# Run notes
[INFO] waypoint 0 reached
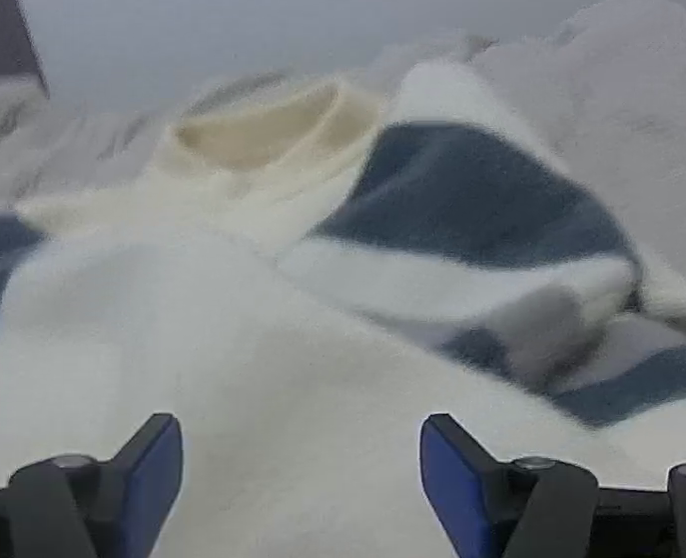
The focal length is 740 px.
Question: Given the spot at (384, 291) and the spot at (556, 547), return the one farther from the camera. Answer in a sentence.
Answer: From the camera's viewpoint, the farther of the spot at (384, 291) and the spot at (556, 547) is the spot at (384, 291).

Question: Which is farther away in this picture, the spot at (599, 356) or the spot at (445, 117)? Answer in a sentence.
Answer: Of the spot at (599, 356) and the spot at (445, 117), the one sitting further away is the spot at (445, 117).

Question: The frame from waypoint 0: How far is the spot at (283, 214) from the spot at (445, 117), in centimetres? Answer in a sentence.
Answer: distance from the spot at (283, 214) to the spot at (445, 117) is roughly 10.6 cm

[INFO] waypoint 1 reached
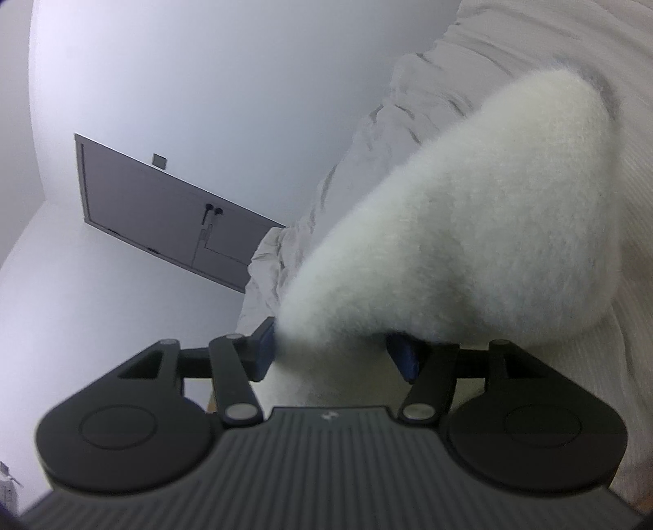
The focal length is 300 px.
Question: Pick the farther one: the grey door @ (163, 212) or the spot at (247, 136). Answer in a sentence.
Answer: Between the grey door @ (163, 212) and the spot at (247, 136), the greater distance from the camera belongs to the grey door @ (163, 212).

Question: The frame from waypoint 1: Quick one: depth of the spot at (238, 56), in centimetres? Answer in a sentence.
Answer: Measured from the camera, the spot at (238, 56) is 100.7 cm away.

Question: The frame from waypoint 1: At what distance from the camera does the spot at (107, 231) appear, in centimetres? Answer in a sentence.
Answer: By my estimate, the spot at (107, 231) is 202.8 cm from the camera.

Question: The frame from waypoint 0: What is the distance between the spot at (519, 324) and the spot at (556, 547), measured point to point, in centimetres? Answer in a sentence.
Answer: The real-world distance between the spot at (519, 324) and the spot at (556, 547) is approximately 16.9 cm.

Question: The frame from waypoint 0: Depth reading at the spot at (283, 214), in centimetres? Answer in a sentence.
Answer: From the lens, the spot at (283, 214) is about 40.4 cm away.

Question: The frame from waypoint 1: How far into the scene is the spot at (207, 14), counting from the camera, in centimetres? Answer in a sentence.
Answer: The picture puts the spot at (207, 14) at a depth of 83.8 cm.

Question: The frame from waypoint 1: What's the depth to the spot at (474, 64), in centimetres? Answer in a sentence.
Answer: Measured from the camera, the spot at (474, 64) is 37.6 cm away.

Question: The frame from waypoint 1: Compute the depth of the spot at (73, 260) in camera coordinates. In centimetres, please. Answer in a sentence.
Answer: Measured from the camera, the spot at (73, 260) is 178.9 cm away.

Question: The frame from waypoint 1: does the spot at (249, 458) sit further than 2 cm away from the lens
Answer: Yes

